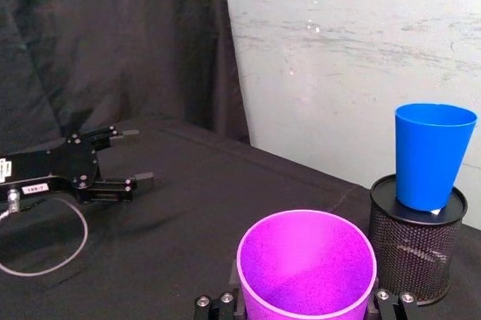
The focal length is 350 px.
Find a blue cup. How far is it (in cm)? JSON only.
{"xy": [433, 132], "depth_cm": 26.0}
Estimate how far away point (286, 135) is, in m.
1.010
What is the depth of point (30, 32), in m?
0.673
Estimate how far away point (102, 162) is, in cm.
63.6
